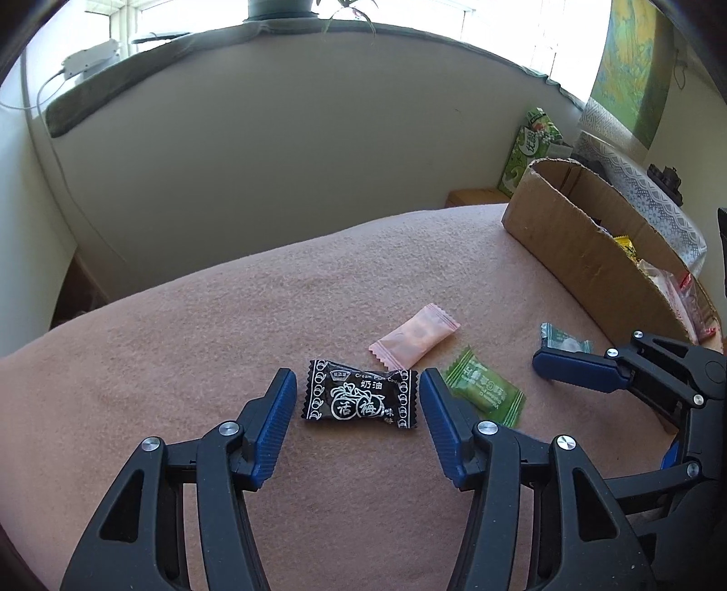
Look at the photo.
> Taking depth into account, what's the distance between pixel x=333, y=224 and pixel x=209, y=273?
A) 0.524 metres B) 0.264 metres C) 0.133 metres
A)
> What's the z-distance of pixel x=231, y=333 from the camera?
A) 0.396 metres B) 0.138 metres C) 0.234 metres D) 0.082 metres
B)
> Range to pixel x=508, y=141?
A) 1.300 metres B) 0.654 metres
B)
> please estimate depth for pixel x=209, y=273
A) 0.163 metres B) 0.098 metres C) 0.269 metres
A)
> Let me know the depth of pixel x=561, y=143.
A) 0.296 metres B) 1.103 metres C) 0.572 metres
C)
> I need the actual distance from pixel x=231, y=333 to pixel x=427, y=111, not the on-screen one.
A) 0.990 metres B) 0.617 metres
B)
> How much distance separates the camera from pixel x=333, y=224?
A) 0.658 metres B) 0.310 metres
A)
> For this image, determine the depth of pixel x=427, y=111.
A) 0.505 metres B) 0.832 metres
A)
